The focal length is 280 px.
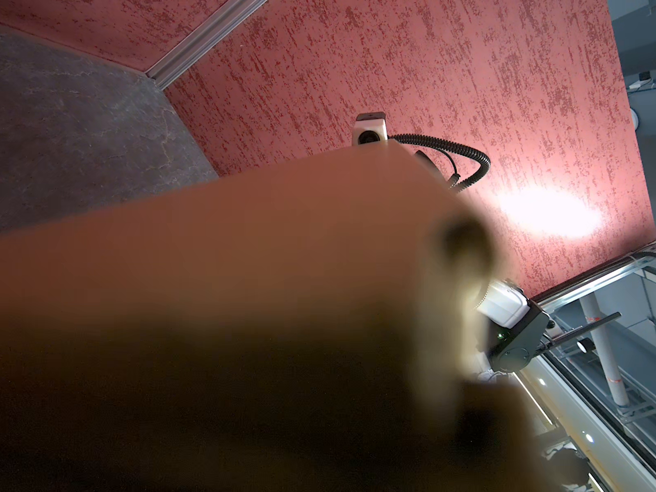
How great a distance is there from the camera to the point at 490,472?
0.221ft

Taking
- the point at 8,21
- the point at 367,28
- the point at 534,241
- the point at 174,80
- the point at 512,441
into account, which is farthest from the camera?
the point at 534,241

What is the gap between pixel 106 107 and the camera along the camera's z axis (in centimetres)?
44.7

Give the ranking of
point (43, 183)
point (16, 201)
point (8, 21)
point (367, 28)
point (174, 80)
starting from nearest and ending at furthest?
point (16, 201) → point (43, 183) → point (8, 21) → point (367, 28) → point (174, 80)

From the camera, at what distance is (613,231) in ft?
2.49

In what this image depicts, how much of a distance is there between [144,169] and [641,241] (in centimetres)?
123.4

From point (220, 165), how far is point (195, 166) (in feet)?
0.44

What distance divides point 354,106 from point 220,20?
0.34 m

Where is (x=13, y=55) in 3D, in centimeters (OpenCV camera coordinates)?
(-38.4, -21.8, 34.4)

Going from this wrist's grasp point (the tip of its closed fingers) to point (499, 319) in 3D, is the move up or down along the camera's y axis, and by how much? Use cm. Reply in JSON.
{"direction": "down", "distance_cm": 6.2}

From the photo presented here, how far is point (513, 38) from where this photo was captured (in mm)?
625

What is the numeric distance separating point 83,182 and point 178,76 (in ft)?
1.44

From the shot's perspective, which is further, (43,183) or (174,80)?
(174,80)

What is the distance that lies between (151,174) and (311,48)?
0.45 m

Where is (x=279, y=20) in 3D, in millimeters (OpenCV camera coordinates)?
(-111, -479, 629)

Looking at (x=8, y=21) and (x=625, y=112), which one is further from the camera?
(x=625, y=112)

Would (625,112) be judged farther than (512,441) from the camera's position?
Yes

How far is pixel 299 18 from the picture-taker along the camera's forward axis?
2.052ft

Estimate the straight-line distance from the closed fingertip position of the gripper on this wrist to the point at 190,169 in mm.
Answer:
597

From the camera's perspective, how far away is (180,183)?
52.6cm

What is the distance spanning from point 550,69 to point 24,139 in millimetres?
963

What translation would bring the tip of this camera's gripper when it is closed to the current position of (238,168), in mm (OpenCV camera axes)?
(-237, -242, 644)

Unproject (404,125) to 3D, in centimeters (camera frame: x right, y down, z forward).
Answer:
(19.1, -28.3, 69.0)

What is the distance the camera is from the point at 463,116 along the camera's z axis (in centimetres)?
67.9

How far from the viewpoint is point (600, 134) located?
0.68 meters

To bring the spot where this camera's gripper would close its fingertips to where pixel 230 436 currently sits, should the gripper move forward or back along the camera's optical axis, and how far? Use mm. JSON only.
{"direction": "back", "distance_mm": 35}

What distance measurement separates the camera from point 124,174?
0.41 meters
